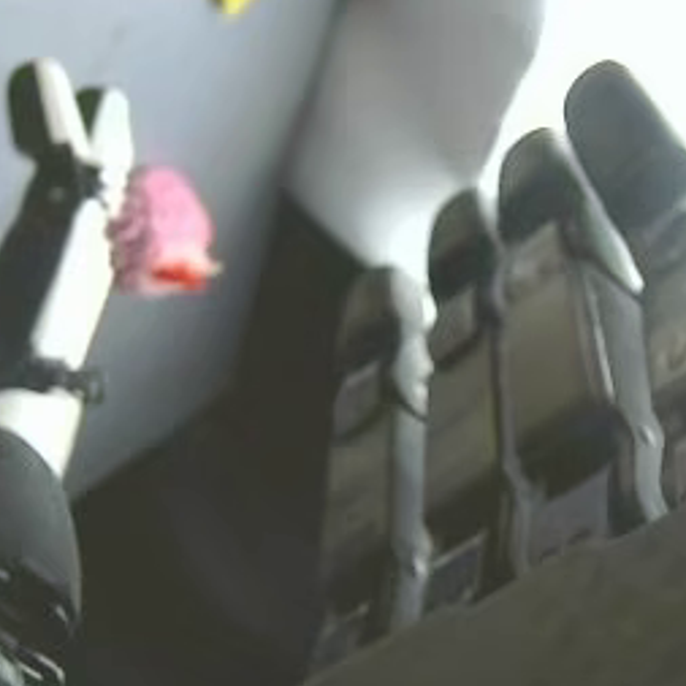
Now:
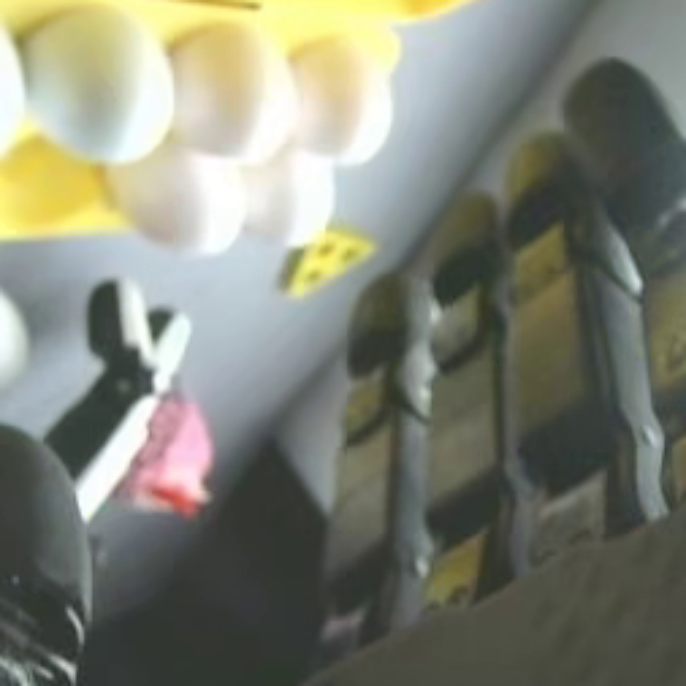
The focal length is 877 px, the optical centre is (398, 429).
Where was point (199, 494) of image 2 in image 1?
[208, 267]
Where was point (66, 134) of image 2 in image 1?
out of view
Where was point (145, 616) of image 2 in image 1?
[221, 399]
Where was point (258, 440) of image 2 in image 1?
[269, 189]
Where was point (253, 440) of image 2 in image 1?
[260, 196]
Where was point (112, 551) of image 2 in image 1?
[159, 344]
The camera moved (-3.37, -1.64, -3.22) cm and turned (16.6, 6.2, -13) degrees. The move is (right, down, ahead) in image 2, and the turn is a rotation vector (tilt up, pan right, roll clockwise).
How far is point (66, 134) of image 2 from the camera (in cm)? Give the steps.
In image 1: out of view, so can't triangulate
Depth by eye ≈ 22.6 cm
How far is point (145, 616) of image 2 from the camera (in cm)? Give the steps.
In image 1: (221, 399)
Lens distortion: small
Without the rotation = (221, 399) rotated by (-16.6, -6.2, 13) degrees = (96, 606)
Disparity in x = 96 - 145 = -49 px
Pixels from centre = 96 - 398 = -302 px
Depth = (focal length × move right - pixels from centre × move ahead) / disparity = (877 × (-3.37) - (-302) × (-3.22)) / (-49) = (-2955.49 - 972.44) / (-49) = -3927.93 / (-49) = 80.2 cm
